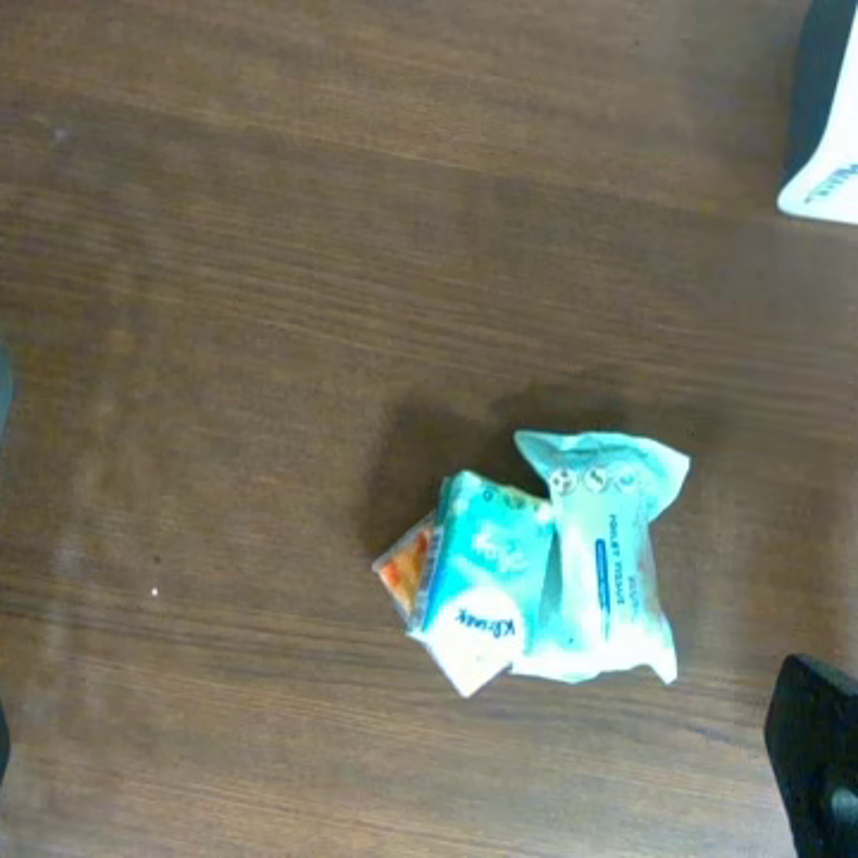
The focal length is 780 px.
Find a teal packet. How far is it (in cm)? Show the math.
Pixel: (611, 473)
Edges: (599, 673), (601, 432)
Span in pixels = √((601 - 599)² + (673 - 432)²) = 241 px
True span ≈ 11.0 cm
Distance from the camera = focal length · true span / span in pixels = 780 · 11.0 / 241 = 35.6 cm
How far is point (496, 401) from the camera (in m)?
0.396
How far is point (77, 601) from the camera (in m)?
0.382
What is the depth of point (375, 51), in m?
0.409
